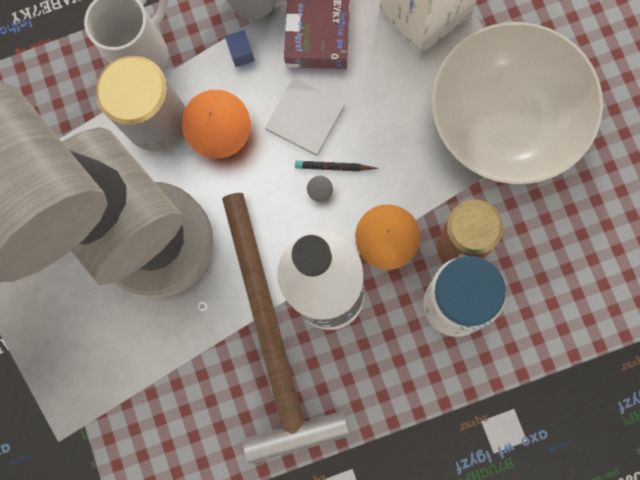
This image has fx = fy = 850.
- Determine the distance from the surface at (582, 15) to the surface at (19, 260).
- 27.3in.
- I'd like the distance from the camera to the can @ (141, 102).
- 34.2in.
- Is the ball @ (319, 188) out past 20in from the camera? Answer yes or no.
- Yes.
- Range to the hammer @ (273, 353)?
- 35.6in.
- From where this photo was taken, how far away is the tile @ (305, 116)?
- 37.9in.
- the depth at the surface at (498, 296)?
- 30.9in.
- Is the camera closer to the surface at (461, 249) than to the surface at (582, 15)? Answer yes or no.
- Yes.
